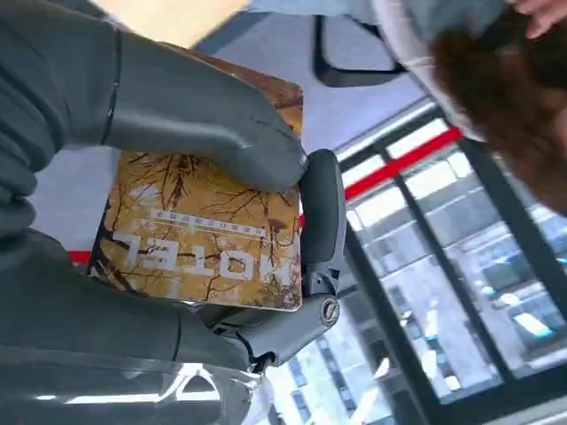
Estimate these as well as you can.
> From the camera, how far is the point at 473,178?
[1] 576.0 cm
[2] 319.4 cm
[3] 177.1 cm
[2] 319.4 cm
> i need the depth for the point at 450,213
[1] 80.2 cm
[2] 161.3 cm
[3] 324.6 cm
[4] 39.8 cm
[3] 324.6 cm
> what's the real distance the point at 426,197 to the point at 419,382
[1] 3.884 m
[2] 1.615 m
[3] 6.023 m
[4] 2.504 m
[2] 1.615 m
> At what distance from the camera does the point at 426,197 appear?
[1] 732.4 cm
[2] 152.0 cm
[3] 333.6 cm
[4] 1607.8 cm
[3] 333.6 cm
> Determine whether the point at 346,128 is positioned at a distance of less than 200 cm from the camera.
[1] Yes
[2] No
[2] No
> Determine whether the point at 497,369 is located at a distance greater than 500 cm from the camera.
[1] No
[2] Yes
[1] No
